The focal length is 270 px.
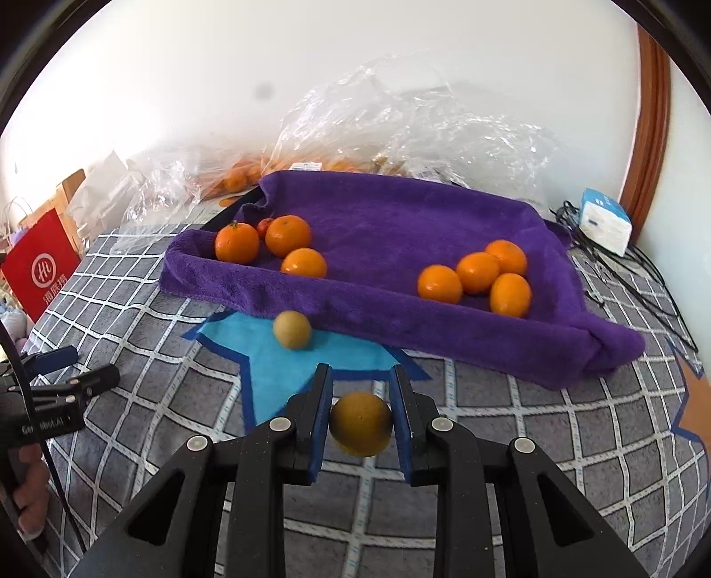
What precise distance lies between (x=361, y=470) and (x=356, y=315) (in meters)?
0.090

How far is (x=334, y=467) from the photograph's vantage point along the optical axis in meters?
0.119

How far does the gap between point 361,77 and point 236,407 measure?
0.383m

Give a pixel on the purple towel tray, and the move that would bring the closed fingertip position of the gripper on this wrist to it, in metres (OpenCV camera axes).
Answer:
(400, 214), offset (0.043, -0.138, 0.171)

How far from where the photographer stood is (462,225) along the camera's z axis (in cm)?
28.5

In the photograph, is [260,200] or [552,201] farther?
[552,201]

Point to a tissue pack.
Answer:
(606, 219)

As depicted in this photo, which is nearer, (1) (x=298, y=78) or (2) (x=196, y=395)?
(2) (x=196, y=395)

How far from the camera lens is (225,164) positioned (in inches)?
13.40

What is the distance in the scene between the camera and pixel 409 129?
35.3 centimetres

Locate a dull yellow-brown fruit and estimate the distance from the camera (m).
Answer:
[361, 425], 0.094 m

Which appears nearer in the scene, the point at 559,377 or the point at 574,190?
the point at 559,377

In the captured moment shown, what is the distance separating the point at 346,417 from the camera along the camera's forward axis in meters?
0.096

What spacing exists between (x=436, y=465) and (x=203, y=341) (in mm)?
172

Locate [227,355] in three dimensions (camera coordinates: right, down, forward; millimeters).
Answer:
(-91, 36, 167)

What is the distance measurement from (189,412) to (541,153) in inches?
19.95

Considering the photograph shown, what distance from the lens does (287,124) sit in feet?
1.192

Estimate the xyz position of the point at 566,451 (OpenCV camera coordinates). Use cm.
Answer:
(12.2, 8.9, 11.0)

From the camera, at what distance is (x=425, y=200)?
0.301m

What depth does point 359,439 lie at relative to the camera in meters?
0.093
